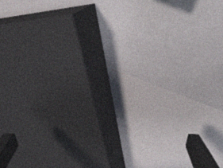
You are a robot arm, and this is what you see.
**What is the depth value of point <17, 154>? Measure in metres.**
around 0.186 metres

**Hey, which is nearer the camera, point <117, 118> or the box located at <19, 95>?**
the box located at <19, 95>

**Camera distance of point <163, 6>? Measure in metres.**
around 0.142 metres

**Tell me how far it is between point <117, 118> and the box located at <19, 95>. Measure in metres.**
around 0.084 metres

